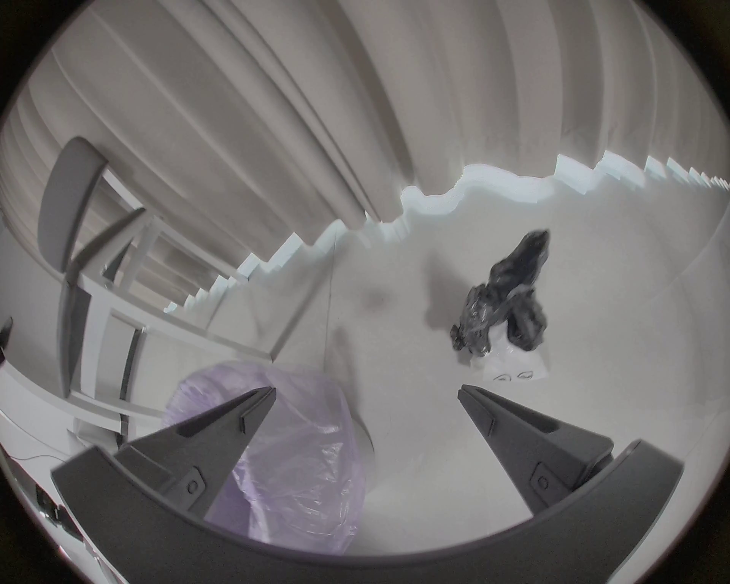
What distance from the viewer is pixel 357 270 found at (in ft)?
1.486

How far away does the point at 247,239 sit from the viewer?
21.21 inches

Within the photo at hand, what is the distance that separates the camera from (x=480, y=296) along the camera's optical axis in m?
0.196

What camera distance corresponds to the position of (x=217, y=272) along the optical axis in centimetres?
63.7

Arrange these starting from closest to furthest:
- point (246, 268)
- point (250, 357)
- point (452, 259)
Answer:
point (452, 259), point (250, 357), point (246, 268)

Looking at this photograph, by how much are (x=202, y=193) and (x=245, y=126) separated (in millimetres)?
221

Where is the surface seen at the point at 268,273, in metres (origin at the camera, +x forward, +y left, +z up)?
(0.626, 0.323, 0.064)

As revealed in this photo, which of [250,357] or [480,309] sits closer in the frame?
[480,309]

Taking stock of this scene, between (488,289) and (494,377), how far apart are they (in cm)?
12.7

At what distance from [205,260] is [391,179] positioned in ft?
2.177

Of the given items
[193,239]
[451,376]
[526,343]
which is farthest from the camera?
[193,239]

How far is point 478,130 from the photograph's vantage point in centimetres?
31.6

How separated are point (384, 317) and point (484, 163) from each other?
44.2 centimetres

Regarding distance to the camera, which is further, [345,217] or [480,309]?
[345,217]

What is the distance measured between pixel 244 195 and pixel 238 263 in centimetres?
31.4

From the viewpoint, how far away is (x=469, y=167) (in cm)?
40.9

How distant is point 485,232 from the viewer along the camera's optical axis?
0.352m

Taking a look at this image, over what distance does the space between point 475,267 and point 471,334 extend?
0.573 ft

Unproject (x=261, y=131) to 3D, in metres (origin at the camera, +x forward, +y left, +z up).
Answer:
(0.313, 0.216, 0.340)

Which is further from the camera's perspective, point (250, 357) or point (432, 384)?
point (250, 357)

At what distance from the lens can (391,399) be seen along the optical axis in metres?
0.295

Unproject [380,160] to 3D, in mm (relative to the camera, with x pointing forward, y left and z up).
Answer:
(331, -30, 251)

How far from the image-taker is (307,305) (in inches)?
18.59
